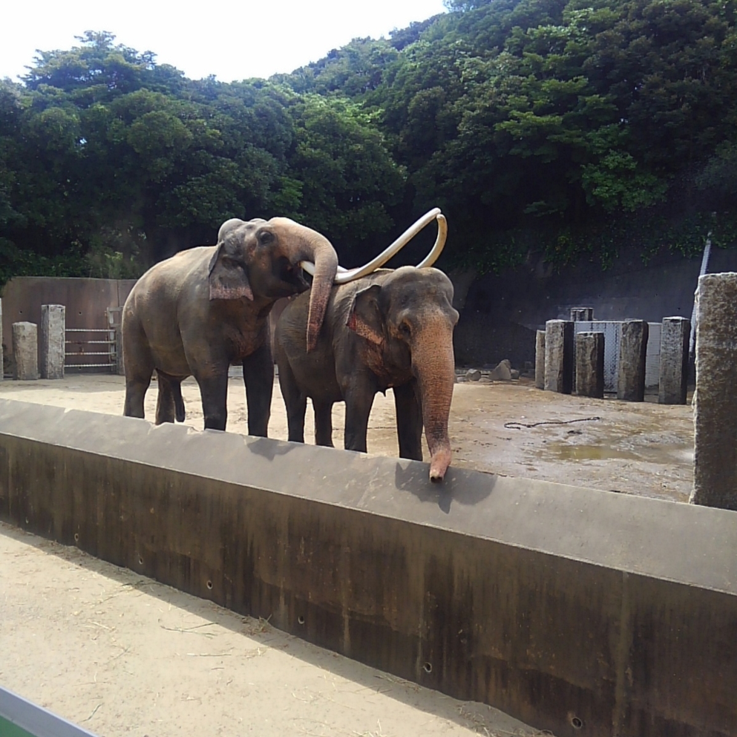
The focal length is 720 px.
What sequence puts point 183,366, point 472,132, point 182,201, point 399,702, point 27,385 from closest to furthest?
point 399,702
point 183,366
point 27,385
point 182,201
point 472,132

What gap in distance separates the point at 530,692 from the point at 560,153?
22858mm

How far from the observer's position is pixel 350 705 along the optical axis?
8.20ft

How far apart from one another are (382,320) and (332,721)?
1.91 meters

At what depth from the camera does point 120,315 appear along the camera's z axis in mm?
17094

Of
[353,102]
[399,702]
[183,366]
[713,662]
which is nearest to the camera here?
[713,662]

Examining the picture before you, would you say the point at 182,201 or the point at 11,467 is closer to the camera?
the point at 11,467

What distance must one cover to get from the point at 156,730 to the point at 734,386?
115 inches

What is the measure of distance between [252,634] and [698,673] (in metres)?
1.77

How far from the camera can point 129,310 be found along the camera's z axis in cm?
531

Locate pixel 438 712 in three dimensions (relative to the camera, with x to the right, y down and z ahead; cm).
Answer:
(23, 115, 243)

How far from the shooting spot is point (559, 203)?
23.5m

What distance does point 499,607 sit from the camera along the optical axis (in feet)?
7.70

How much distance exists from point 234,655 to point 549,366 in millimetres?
11642

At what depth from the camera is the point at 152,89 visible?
69.0ft

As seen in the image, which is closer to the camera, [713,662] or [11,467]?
[713,662]

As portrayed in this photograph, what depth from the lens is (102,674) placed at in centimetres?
276

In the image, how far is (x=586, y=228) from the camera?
76.5ft

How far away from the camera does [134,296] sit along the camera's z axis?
525 centimetres

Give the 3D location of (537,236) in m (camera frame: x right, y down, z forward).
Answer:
(5.70, -4.48, 24.50)

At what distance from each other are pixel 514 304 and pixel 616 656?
22.9 m

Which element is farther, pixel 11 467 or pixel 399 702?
pixel 11 467

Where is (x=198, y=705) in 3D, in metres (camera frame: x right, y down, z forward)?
(-0.60, 1.18, 2.54)
